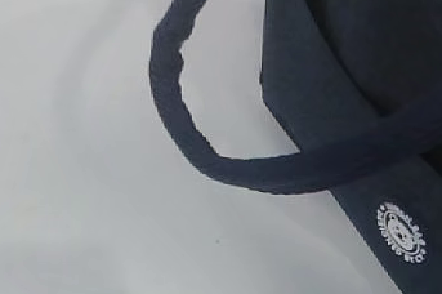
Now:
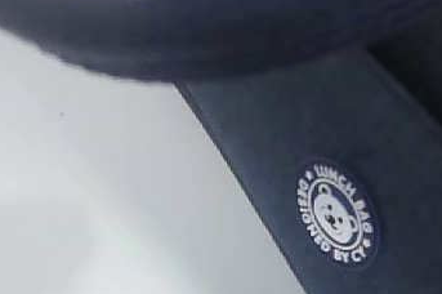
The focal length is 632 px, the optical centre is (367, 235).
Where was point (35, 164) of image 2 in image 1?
[183, 266]
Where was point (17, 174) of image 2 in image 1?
[170, 274]
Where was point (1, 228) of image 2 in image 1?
out of view
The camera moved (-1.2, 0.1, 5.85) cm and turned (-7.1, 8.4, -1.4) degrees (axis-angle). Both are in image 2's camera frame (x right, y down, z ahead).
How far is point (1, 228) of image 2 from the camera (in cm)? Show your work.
Match in image 1: out of view, so can't triangulate
Depth ≈ 23.6 cm
